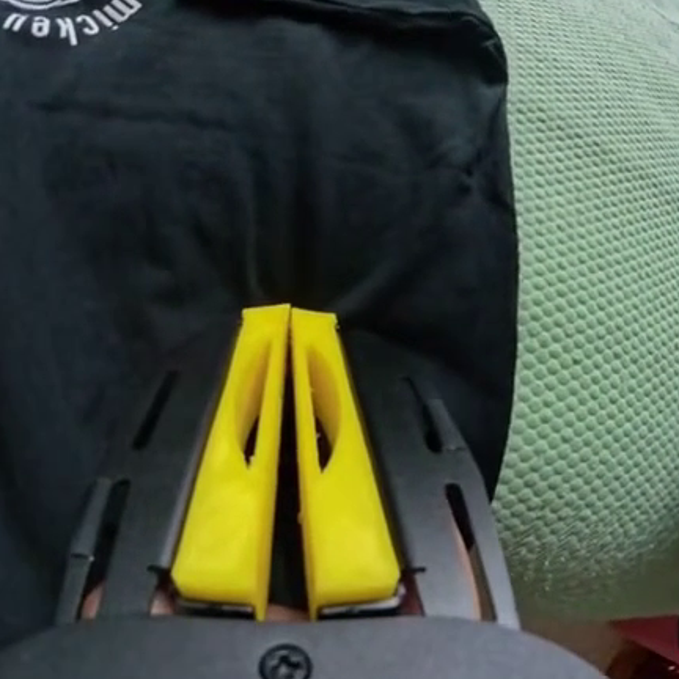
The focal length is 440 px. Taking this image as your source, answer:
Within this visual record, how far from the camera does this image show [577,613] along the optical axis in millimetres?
229

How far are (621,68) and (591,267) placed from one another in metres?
0.195

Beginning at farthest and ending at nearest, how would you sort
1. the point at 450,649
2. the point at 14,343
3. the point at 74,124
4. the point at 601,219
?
1. the point at 601,219
2. the point at 74,124
3. the point at 14,343
4. the point at 450,649

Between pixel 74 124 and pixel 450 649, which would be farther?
pixel 74 124

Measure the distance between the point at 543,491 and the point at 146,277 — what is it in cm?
19.6

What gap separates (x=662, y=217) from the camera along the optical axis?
0.779ft

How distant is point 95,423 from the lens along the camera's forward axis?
139mm

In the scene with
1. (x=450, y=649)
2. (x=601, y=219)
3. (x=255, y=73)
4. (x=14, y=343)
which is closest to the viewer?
(x=450, y=649)

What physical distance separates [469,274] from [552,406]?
0.240ft

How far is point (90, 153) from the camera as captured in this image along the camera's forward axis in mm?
153

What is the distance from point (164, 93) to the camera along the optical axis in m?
0.167

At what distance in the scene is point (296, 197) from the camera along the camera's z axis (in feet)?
0.562

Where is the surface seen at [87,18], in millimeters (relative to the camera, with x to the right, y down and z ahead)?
(-129, -170, 168)

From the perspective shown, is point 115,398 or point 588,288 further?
point 588,288

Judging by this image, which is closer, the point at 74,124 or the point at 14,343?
the point at 14,343

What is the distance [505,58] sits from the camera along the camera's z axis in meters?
0.211

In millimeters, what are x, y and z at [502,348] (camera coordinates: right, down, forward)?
(71, 4, 185)

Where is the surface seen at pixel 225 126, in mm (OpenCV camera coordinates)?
(-48, -91, 170)

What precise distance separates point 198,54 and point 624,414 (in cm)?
27.9

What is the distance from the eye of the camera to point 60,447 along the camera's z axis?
5.23 inches

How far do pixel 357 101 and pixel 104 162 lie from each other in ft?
0.387

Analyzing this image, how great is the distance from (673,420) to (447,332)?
16.2cm

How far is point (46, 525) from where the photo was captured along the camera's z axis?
0.127 metres
